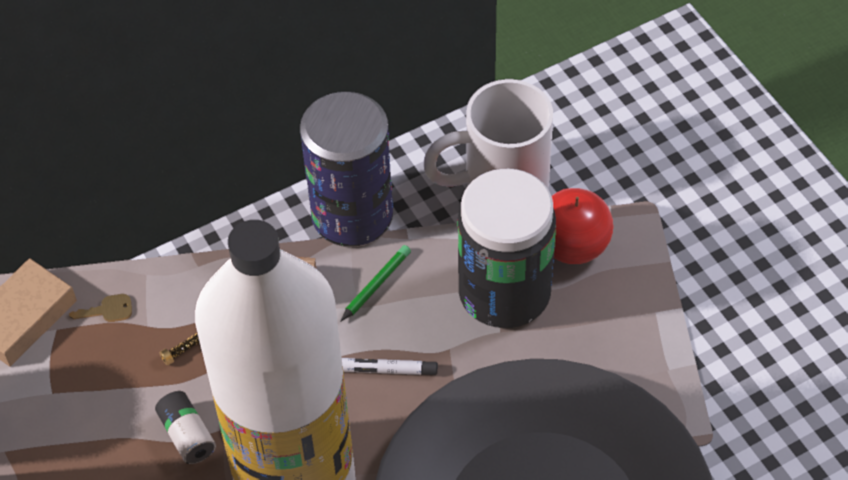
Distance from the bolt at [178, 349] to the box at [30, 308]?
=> about 0.12 m
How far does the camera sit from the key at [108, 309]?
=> about 1.39 m
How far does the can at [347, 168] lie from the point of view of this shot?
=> about 1.33 m
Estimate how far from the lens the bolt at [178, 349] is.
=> about 1.36 m
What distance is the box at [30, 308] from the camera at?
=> about 1.37 m
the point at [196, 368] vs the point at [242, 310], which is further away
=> the point at [196, 368]
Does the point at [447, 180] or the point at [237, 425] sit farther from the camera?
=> the point at [447, 180]
